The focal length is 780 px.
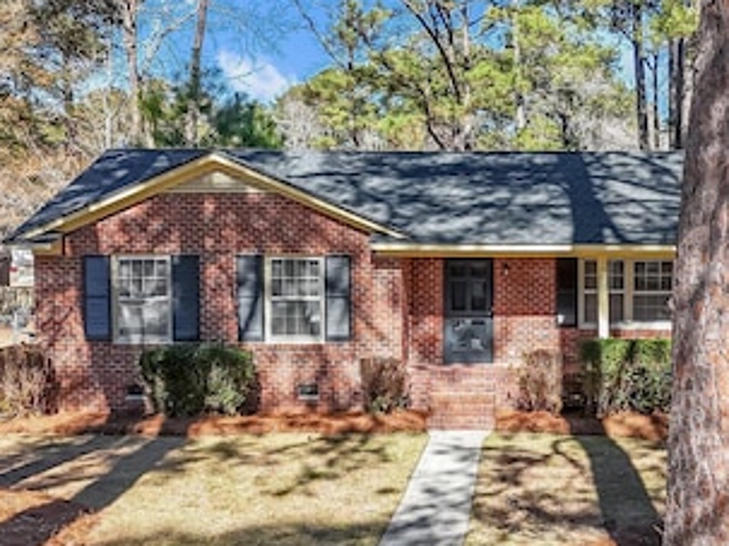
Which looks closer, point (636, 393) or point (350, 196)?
point (636, 393)

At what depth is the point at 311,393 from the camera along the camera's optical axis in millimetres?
13041

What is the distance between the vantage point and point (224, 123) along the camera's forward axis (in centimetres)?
2752

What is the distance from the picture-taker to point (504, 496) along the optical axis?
823 cm

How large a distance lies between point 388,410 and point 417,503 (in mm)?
4216

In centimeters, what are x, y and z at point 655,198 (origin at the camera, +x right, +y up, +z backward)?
(541, 140, -1394)

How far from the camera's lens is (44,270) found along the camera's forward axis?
13784 mm

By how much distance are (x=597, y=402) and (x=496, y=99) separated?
13.8 metres

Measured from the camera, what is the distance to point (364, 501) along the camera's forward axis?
8391mm

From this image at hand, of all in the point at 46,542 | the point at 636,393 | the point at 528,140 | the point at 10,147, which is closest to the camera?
the point at 46,542

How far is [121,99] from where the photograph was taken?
34.8 meters

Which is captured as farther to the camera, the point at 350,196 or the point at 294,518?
the point at 350,196

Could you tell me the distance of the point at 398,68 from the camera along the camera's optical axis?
25.0 meters

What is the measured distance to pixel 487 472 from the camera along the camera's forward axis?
9.23 metres

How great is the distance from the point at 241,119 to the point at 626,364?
18.9 meters

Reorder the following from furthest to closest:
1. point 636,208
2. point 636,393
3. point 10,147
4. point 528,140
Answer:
1. point 10,147
2. point 528,140
3. point 636,208
4. point 636,393

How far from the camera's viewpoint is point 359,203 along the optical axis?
573 inches

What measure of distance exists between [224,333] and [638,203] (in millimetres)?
7586

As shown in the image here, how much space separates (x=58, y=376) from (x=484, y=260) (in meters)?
7.24

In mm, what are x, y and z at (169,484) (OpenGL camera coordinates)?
(-2175, -2443, -9415)

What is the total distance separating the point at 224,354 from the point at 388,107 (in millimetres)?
15567

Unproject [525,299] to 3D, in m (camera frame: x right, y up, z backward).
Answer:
(2.89, -0.47, -13.69)
